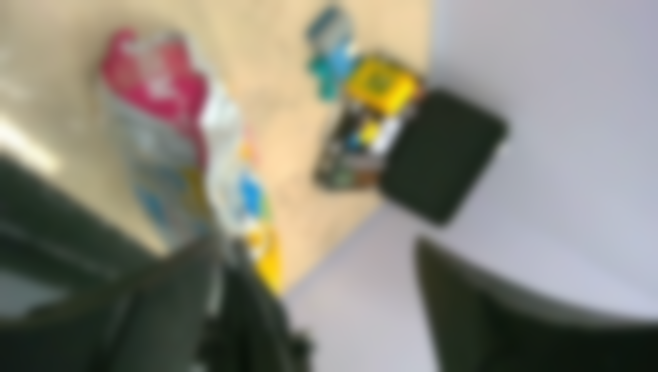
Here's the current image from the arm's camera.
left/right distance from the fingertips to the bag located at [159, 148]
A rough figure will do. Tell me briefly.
0.12 meters left.
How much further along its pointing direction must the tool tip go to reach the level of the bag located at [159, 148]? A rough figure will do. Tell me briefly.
Approx. 0.11 meters.
